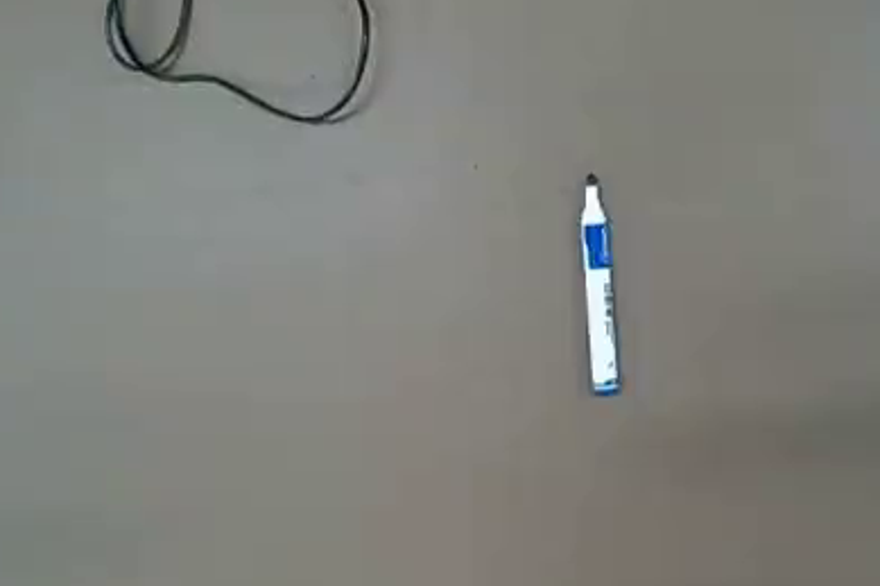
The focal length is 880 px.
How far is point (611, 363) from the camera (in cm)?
54.7
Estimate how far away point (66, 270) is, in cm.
56.6
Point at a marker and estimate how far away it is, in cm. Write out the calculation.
Location: (593, 218)
Opposite edges: (592, 175), (605, 394)
Size in the image = √((605 − 592)² + (394 − 175)²) = 219 px
Physical size ≈ 13.5 cm
Distance from the camera = focal length × physical size / size in the image = 880 × 13.5 / 219 = 54.2 cm
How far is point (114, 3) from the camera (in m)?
0.539
